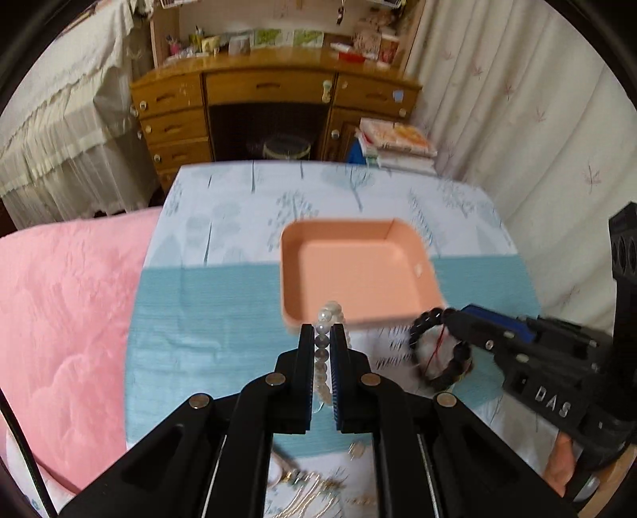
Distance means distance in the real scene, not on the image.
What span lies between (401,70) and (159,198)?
55.66 inches

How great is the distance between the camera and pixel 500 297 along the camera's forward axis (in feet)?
1.063

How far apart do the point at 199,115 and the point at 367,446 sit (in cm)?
112.9

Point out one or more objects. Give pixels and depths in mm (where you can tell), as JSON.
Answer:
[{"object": "pearl bracelet", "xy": [321, 358]}, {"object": "empty pink tray", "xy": [311, 274], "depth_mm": 303}, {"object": "black bracelet", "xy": [442, 351]}, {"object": "pink bedspread", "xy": [59, 311]}, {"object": "wooden desk", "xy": [268, 93], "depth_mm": 738}]

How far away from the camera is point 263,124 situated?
1128 mm

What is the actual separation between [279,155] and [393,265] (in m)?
0.980

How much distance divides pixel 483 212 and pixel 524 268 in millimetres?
150

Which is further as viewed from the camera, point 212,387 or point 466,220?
point 466,220

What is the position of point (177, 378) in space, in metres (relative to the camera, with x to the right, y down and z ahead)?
(-0.155, 0.120, 0.221)

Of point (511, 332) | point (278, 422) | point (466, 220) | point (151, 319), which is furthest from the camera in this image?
point (466, 220)

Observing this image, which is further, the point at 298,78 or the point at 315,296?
the point at 298,78

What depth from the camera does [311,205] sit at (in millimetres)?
363

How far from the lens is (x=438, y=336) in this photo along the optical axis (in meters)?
0.281

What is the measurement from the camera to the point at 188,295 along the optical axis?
0.271m

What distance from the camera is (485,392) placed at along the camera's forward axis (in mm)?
245

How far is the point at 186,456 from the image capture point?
0.041 meters

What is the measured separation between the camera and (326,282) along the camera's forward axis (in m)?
0.300

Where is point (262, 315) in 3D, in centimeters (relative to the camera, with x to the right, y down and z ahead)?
(-6.3, 5.1, 27.2)
